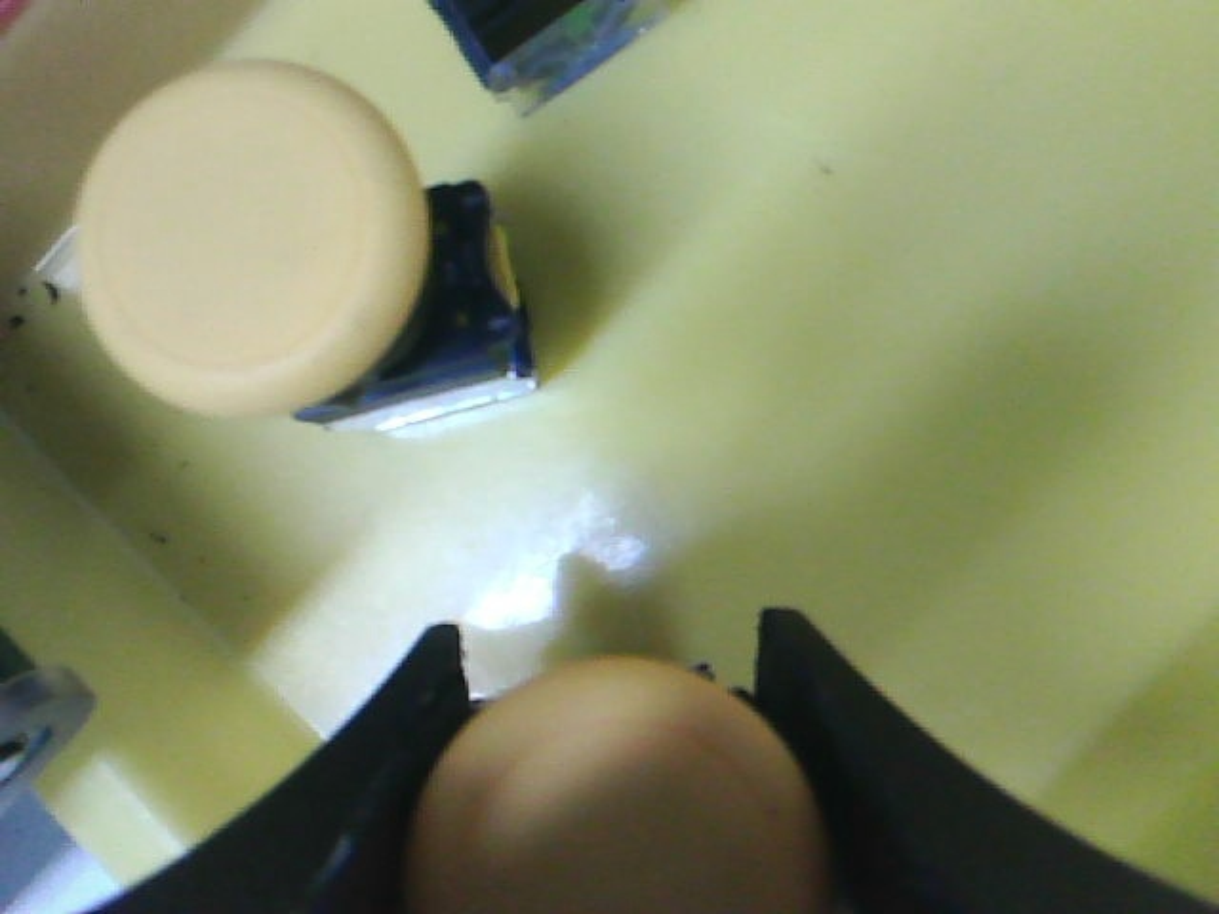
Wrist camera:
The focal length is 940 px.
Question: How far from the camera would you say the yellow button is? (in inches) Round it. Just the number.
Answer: 4

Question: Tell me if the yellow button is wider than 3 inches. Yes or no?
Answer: no

